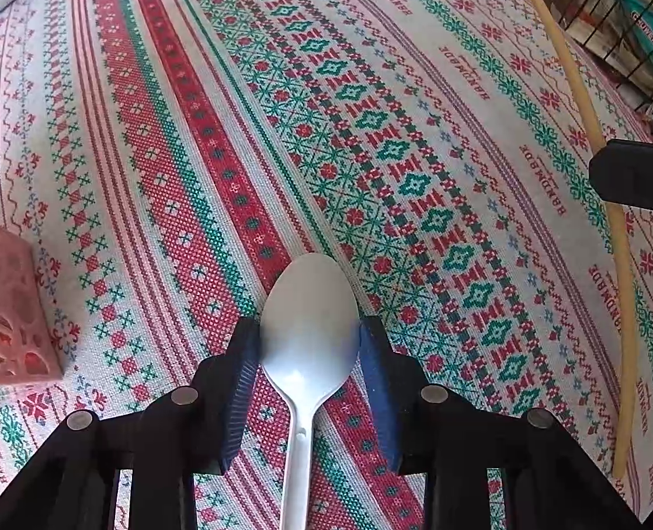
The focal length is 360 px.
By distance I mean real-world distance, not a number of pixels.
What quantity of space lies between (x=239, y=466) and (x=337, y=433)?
3.9 cm

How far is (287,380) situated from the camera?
0.114 m

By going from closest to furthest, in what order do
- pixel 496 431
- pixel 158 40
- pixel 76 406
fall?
pixel 496 431
pixel 76 406
pixel 158 40

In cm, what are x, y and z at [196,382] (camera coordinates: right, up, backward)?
(-3.3, -3.1, -8.6)

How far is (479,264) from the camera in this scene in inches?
5.53

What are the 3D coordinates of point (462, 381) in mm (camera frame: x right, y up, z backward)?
(54, -47, -130)

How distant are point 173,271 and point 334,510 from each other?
0.112 metres

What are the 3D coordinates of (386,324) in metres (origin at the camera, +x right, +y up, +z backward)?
(0.022, -0.022, -0.132)

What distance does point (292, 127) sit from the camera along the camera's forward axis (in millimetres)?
146

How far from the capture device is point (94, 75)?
0.142 m

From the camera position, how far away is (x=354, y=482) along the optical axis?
0.389ft

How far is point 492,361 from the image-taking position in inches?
5.23

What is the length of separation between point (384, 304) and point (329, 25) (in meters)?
0.147

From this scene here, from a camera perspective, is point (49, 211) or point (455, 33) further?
point (455, 33)

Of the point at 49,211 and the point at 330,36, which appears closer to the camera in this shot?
the point at 49,211

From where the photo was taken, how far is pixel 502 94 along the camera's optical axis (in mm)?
163

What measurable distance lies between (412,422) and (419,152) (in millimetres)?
115

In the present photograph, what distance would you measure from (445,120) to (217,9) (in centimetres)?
14.1

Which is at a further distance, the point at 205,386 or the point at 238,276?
the point at 238,276

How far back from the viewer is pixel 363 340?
0.115m

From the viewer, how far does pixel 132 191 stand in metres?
0.132

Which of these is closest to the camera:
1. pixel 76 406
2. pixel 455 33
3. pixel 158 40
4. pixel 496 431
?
pixel 496 431

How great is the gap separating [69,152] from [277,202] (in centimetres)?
10.6
